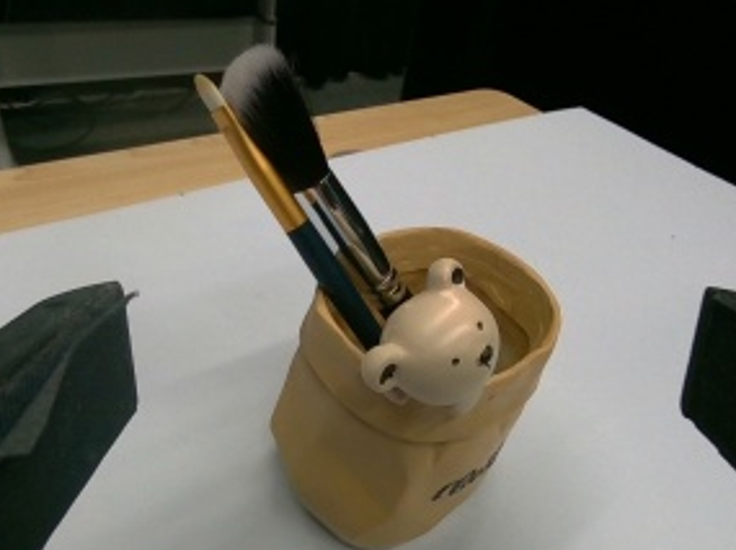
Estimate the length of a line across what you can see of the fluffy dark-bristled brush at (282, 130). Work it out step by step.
True size ≈ 6.4 cm
Edges: (243, 54), (354, 267)
Size in pixels = √((354 - 243)² + (267 - 54)²) = 240 px
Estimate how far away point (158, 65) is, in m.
1.56
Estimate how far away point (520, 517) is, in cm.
20.0
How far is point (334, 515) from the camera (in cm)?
17.4
